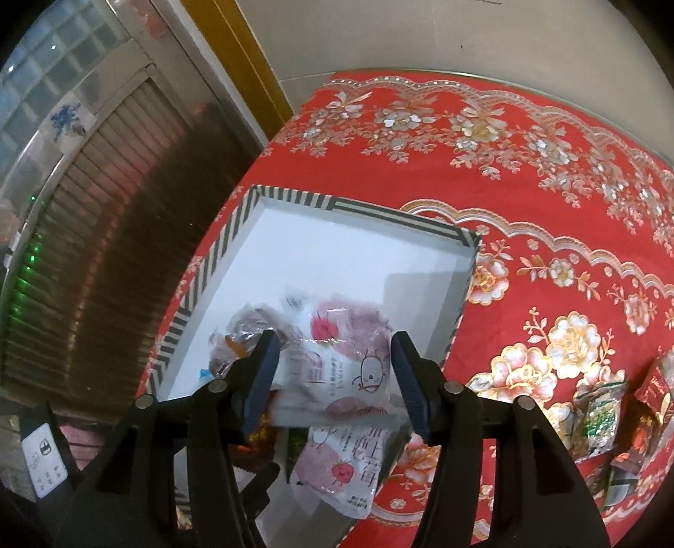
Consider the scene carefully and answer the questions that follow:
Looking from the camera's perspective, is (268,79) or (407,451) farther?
(268,79)

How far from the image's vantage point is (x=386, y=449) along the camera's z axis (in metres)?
0.130

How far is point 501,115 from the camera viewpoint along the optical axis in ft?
0.817

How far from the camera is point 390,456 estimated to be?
12.8 cm

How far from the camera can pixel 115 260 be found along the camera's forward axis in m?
0.343

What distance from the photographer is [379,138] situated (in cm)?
28.2

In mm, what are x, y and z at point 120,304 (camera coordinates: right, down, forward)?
(-402, 53, 366)

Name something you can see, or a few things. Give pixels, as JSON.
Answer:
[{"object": "box", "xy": [464, 291]}]

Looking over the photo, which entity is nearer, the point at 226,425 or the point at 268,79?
the point at 226,425

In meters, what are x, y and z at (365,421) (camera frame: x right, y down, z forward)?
(0.019, 0.088, 0.139)

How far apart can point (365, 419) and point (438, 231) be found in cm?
14.1

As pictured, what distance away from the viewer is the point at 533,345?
0.501 feet

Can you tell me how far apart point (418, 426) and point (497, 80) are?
1.675ft

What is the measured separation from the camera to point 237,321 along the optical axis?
19.1 cm

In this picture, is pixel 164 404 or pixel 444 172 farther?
pixel 444 172

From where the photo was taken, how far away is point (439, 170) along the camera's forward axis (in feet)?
0.782

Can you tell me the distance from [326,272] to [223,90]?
19.16 inches
